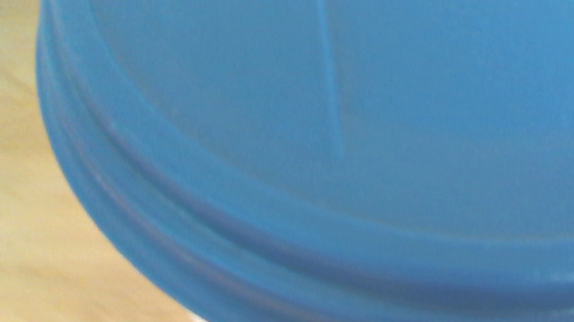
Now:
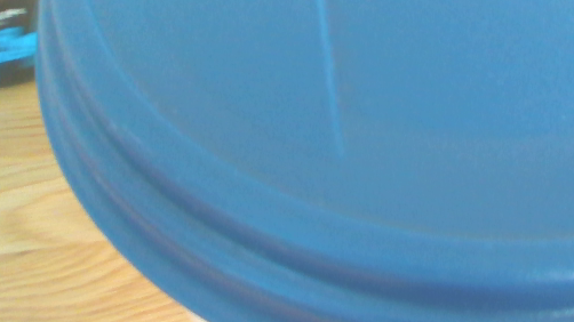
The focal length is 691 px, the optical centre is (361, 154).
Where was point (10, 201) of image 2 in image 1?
out of view
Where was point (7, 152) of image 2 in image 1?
out of view
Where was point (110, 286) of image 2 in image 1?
out of view
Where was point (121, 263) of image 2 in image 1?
[11, 116]
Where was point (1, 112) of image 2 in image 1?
out of view
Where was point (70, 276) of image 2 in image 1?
out of view
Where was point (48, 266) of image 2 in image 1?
out of view
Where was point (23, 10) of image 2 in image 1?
out of view
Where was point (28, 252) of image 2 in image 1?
out of view
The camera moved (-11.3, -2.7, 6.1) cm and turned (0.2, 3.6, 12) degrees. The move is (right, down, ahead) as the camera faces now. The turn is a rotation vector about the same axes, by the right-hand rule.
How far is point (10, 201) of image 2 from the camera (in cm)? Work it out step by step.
Match in image 1: out of view, so can't triangulate
Depth by eye ≈ 34.1 cm
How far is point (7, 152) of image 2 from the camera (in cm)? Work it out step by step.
Match in image 1: out of view, so can't triangulate
Depth by eye ≈ 35.7 cm
